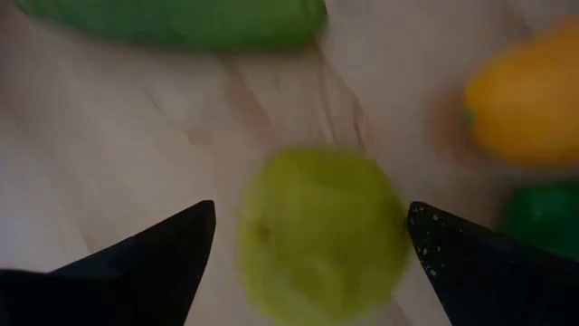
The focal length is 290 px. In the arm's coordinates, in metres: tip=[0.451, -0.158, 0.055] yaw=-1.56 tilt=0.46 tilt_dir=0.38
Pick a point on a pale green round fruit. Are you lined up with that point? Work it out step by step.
Pale green round fruit: pixel (318, 237)
Where the gripper would land: (318, 216)
Offset right in the picture ≈ 0.000 m
Offset up in the picture ≈ -0.008 m
Picture right, in the arm's axes = (cos(yaw), sin(yaw)) = (cos(-1.56), sin(-1.56)) = (0.011, -1.000)
Picture up, in the arm's axes = (-sin(yaw), cos(yaw)) = (1.000, 0.011)
Move = offset right × picture right + offset up × picture up = 0.000 × (0.011, -1.000) + (-0.008) × (1.000, 0.011) = (-0.008, 0.000) m
Target = tip + move = (0.451, -0.158) + (-0.008, 0.000) = (0.443, -0.158) m
Distance to move = √((-0.008)² + 0.000²) = 0.008 m
Lined up (within 0.02 m)? 0.008 < 0.02, so yes
